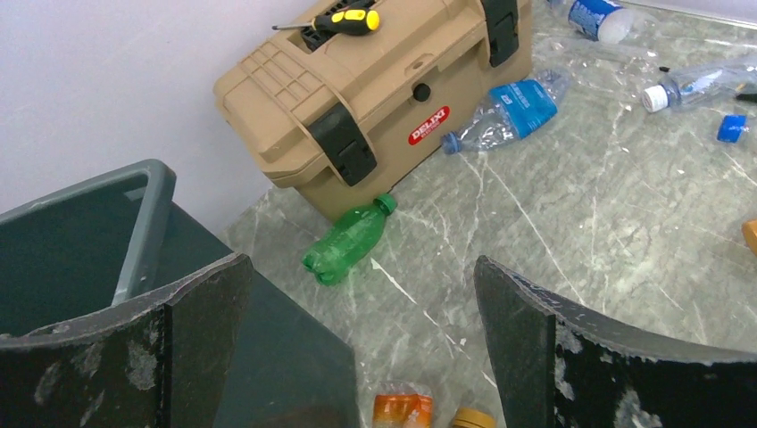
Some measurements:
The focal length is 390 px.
fingertips to the green cap, forward component along the tool axis only? Round it. Write numbers in words.
twelve inches
Would you say the green cap is left or right of the gripper?
right
